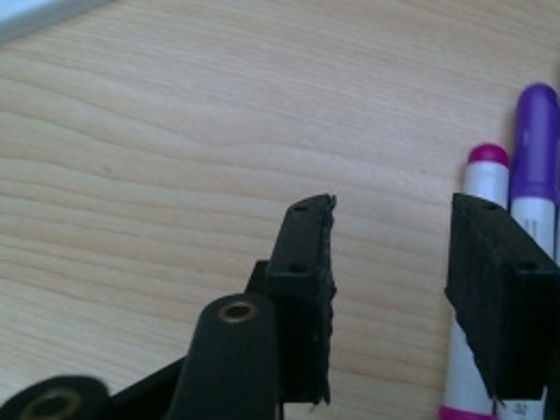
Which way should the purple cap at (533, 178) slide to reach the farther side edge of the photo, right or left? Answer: Left
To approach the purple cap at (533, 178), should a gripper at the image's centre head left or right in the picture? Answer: Right
